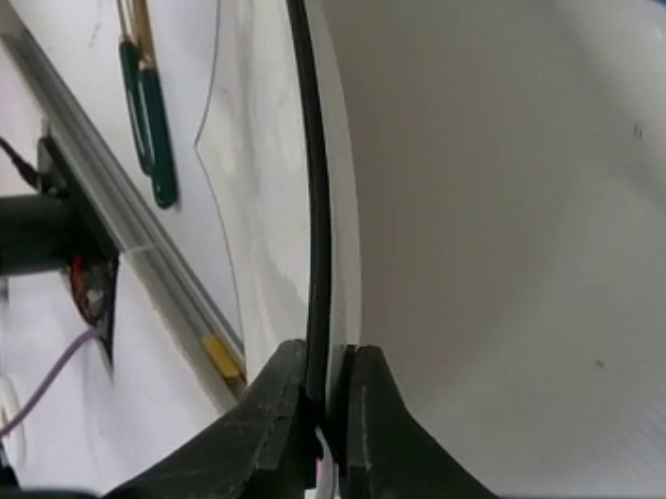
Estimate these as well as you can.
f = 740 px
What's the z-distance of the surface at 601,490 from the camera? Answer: The depth is 19.7 cm.
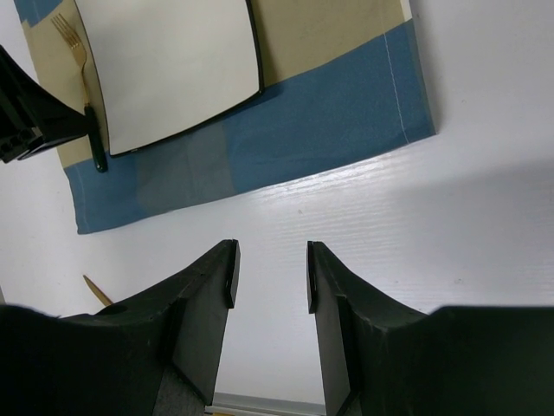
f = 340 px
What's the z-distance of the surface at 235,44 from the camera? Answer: The depth is 29.6 cm.
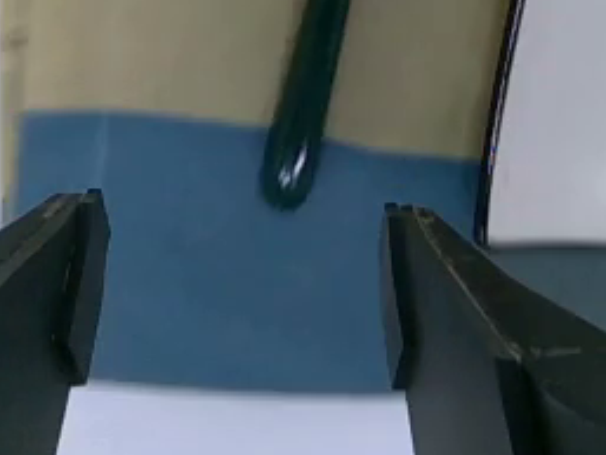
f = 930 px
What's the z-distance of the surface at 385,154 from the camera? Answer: The depth is 28.2 cm.
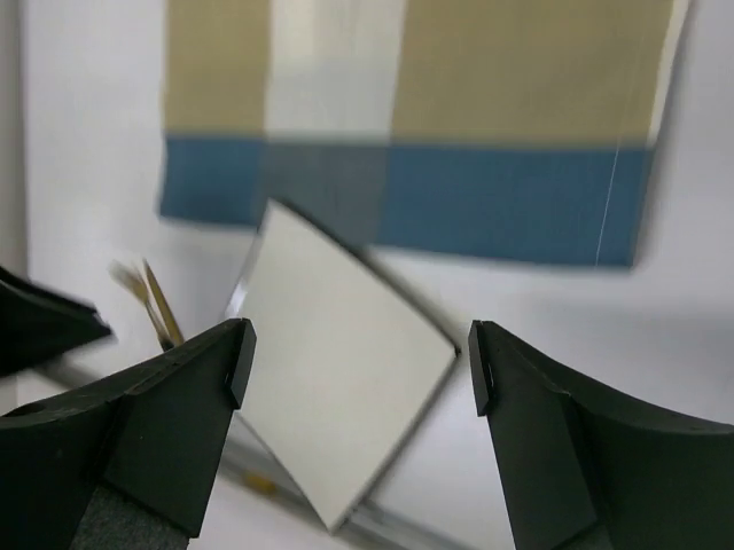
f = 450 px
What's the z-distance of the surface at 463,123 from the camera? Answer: The depth is 33.3 cm.
